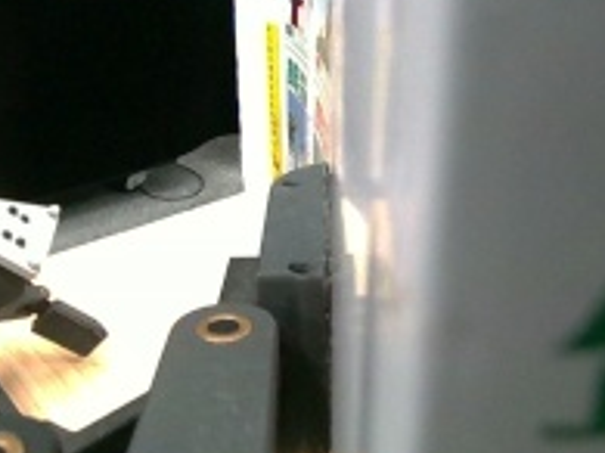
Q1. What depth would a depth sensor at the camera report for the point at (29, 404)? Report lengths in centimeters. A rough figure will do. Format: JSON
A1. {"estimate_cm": 40}

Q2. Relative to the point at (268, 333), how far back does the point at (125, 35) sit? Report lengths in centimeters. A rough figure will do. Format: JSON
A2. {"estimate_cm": 135}

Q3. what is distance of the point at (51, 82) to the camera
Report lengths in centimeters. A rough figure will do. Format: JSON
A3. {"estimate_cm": 137}

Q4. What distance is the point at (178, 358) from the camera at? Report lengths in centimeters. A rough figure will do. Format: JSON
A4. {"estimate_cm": 8}

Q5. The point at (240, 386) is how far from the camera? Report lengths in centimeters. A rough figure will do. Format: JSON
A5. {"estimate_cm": 7}

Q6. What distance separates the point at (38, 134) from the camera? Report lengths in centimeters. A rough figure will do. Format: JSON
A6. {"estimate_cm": 142}

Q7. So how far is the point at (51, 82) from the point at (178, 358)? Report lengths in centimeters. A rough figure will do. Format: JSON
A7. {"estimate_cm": 142}

